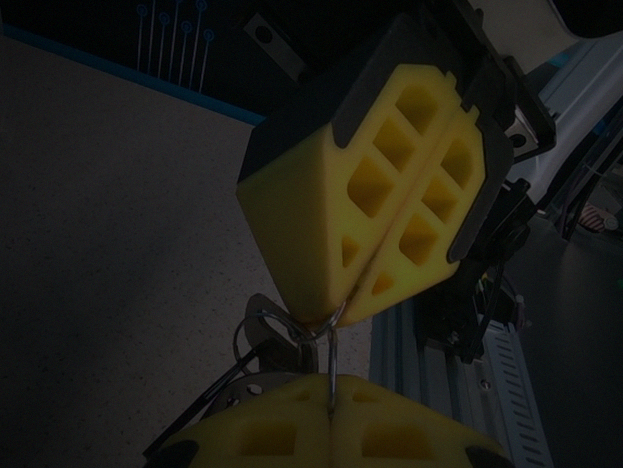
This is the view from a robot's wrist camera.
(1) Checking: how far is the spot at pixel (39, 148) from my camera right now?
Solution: About 18.6 inches from the camera.
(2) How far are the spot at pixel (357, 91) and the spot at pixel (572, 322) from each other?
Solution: Around 21.5 inches.
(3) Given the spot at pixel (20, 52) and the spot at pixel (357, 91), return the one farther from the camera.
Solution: It's the spot at pixel (20, 52).
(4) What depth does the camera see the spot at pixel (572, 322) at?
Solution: 20.1 inches from the camera.
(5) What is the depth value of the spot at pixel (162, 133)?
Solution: That's 22.6 inches.
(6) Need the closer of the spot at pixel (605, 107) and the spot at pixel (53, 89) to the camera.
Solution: Pretty sure it's the spot at pixel (605, 107).
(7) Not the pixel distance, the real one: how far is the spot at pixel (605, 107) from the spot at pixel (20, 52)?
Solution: Best guess: 29.8 inches.
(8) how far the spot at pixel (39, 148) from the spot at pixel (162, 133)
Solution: I'd say 5.8 inches.
